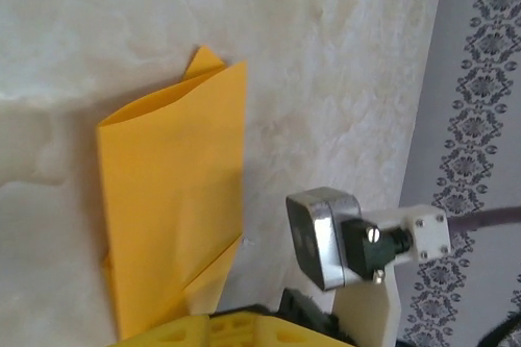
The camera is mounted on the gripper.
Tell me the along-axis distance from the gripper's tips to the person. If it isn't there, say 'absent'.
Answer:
absent
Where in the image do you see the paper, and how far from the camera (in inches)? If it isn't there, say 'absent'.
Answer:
(173, 192), 7 in
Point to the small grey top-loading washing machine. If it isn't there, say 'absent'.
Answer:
absent
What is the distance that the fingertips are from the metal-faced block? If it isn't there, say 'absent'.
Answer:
about 4 in
